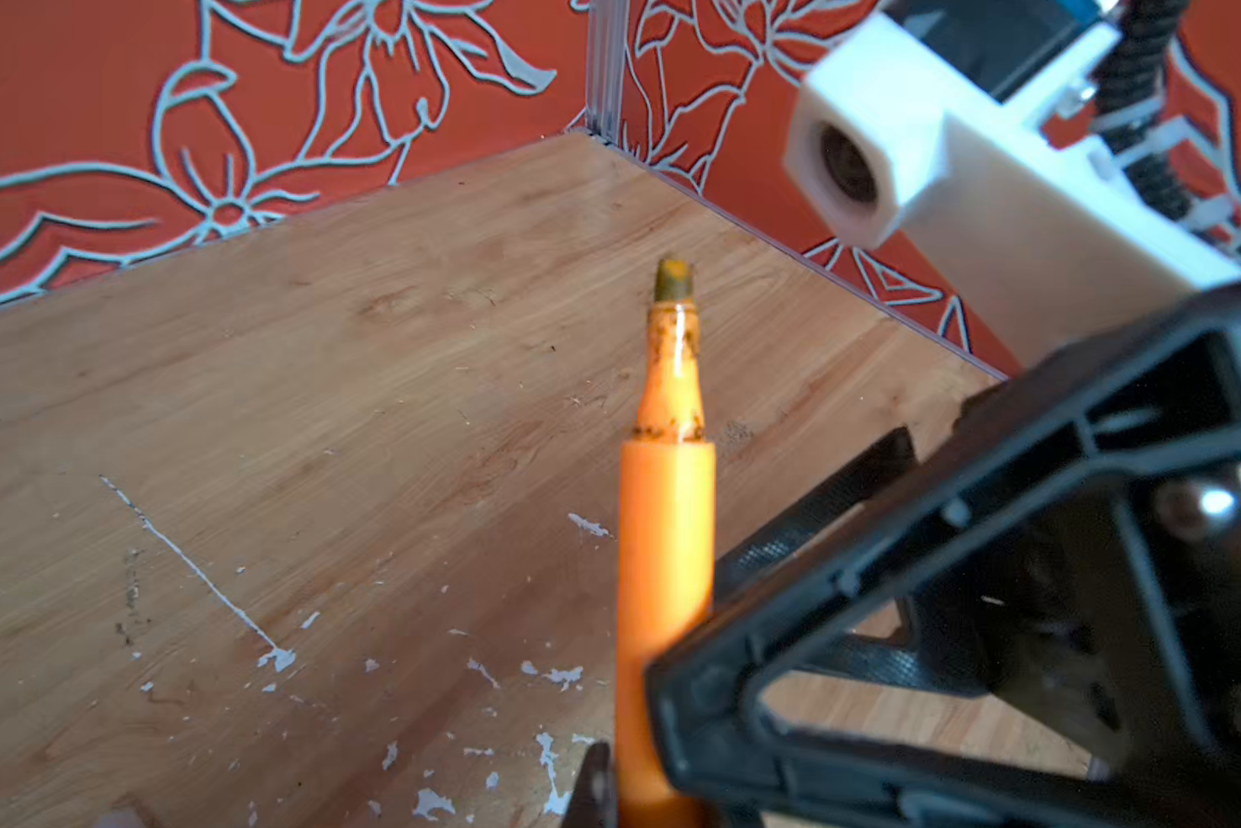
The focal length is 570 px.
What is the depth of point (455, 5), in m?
0.565
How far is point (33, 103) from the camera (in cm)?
39.3
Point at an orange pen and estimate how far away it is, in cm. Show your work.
Pixel: (668, 459)
Edges: (617, 614), (702, 617)
Size in pixels = sqrt((702 - 617)^2 + (617 - 614)^2) = 85 px
True size: about 1.2 cm
Distance from the camera = focal length * true size / size in pixels = 570 * 1.2 / 85 = 8.0 cm
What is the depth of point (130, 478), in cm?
34.0
